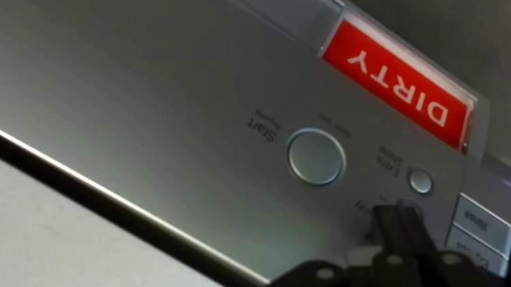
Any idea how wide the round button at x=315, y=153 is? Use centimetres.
2.1 centimetres
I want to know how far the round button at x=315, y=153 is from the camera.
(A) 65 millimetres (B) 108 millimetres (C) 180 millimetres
(C)
